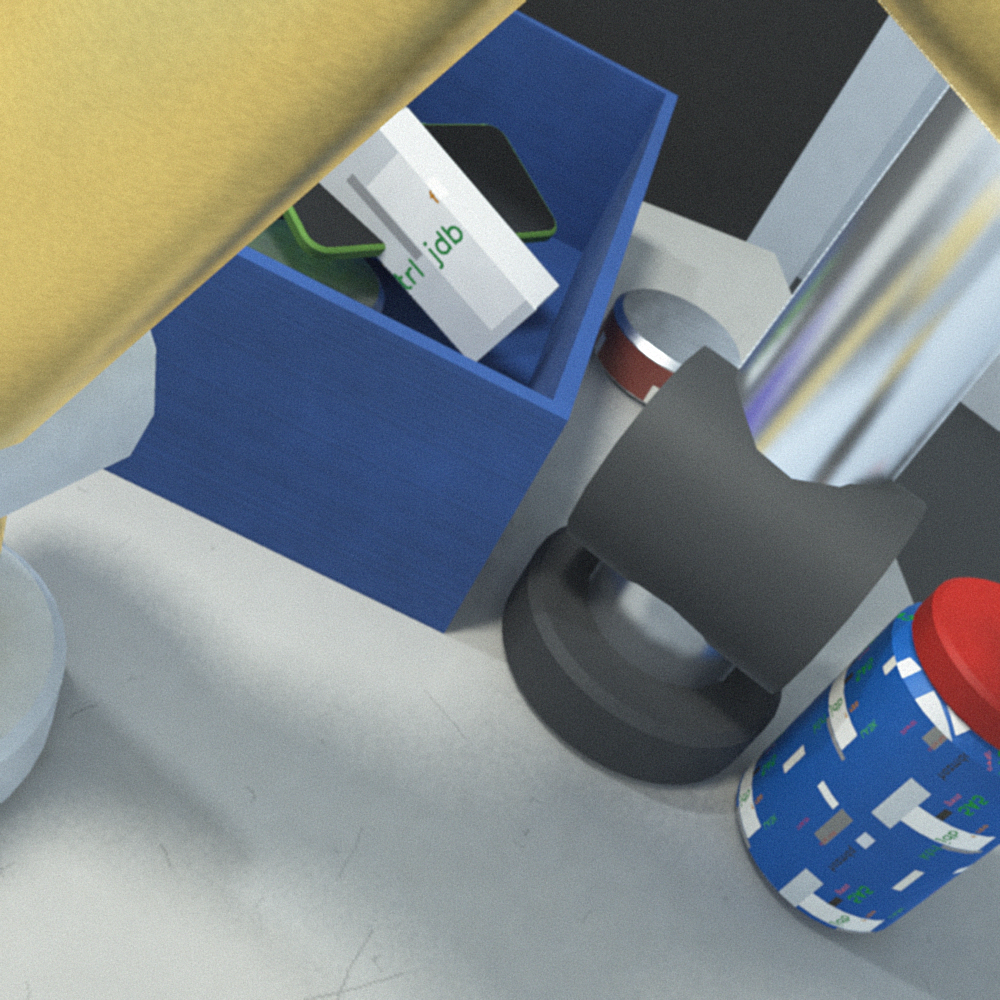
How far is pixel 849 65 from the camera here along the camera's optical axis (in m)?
0.870

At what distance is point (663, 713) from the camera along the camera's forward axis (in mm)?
422

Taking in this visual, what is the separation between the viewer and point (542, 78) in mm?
683

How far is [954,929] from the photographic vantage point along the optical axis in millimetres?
452

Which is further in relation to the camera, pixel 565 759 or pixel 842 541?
pixel 565 759

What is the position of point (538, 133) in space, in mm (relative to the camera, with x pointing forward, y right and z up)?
(704, 24, 233)

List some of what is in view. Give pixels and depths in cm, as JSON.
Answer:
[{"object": "can", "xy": [655, 340], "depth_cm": 62.9}]

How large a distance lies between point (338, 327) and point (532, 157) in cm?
37.9

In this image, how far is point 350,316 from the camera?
0.376 m

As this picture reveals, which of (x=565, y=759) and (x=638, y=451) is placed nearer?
(x=638, y=451)

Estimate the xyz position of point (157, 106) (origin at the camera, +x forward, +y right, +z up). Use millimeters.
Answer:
(145, -45, 51)

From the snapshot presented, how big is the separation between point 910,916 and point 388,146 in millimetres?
393

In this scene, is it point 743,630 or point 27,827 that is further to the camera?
point 743,630

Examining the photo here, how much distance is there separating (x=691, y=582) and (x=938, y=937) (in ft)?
0.623

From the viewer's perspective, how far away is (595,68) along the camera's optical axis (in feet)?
2.206

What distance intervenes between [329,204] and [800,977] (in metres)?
0.378

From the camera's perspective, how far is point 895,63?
2.076m

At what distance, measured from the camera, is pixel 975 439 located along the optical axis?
2.479m
